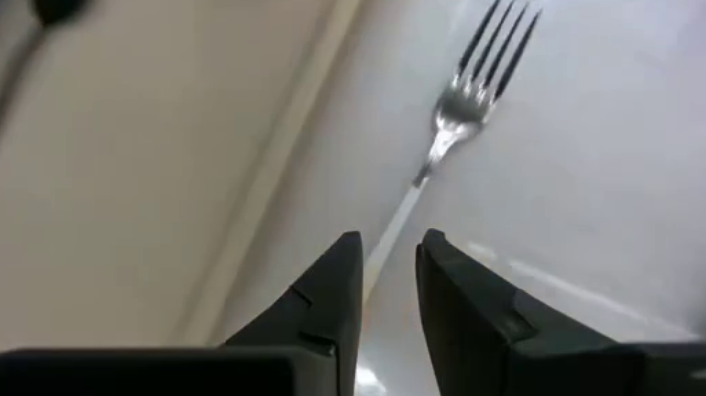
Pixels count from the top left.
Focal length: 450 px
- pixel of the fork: (468, 88)
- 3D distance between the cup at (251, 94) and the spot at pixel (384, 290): Not in view.
